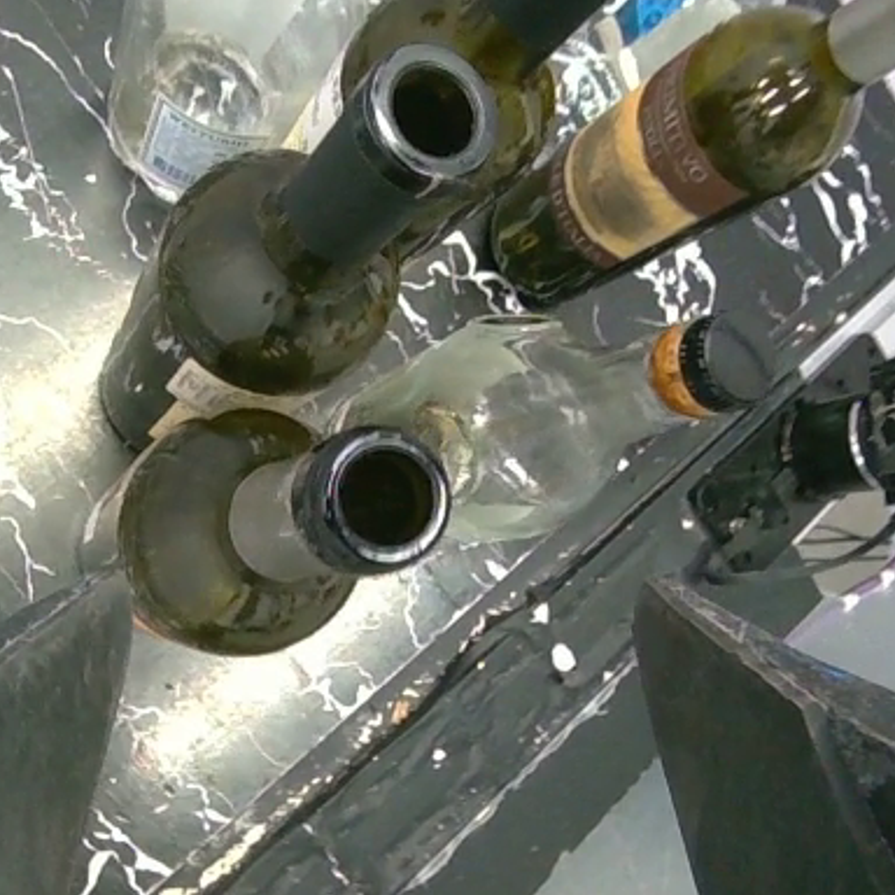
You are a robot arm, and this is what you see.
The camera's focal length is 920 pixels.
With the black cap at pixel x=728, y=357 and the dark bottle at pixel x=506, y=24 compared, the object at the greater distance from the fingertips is the dark bottle.
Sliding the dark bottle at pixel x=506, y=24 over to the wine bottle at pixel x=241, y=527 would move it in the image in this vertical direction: down.
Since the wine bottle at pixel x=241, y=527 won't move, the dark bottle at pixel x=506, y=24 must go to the left in the image to meet it.
